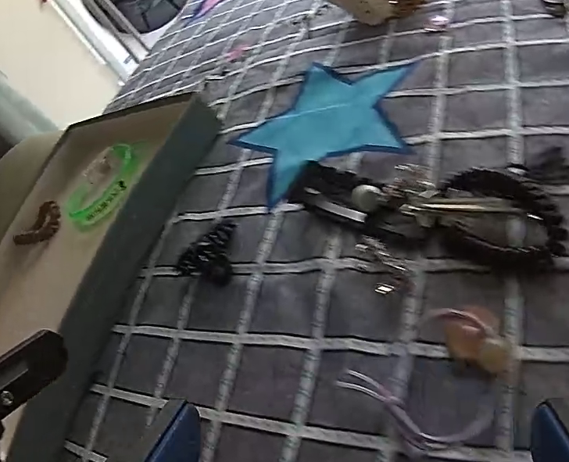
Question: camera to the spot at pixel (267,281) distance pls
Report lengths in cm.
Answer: 24 centimetres

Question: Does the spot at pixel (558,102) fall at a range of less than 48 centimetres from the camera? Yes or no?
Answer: Yes

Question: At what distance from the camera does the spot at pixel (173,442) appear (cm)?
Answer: 10 centimetres

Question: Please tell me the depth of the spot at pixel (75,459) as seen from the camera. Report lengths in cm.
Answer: 24 centimetres

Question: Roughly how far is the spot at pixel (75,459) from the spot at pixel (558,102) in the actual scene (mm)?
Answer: 337 millimetres

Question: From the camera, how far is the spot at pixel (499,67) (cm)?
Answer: 25 centimetres

